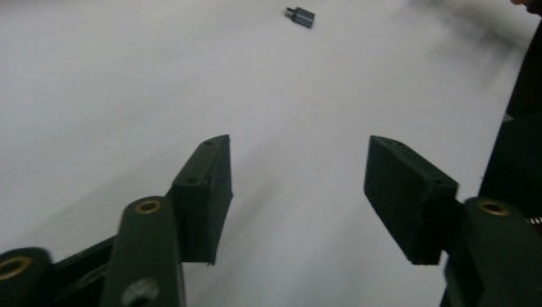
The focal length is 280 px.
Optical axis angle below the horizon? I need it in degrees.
56 degrees
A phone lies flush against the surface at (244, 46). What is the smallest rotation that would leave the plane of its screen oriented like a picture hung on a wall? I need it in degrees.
90 degrees
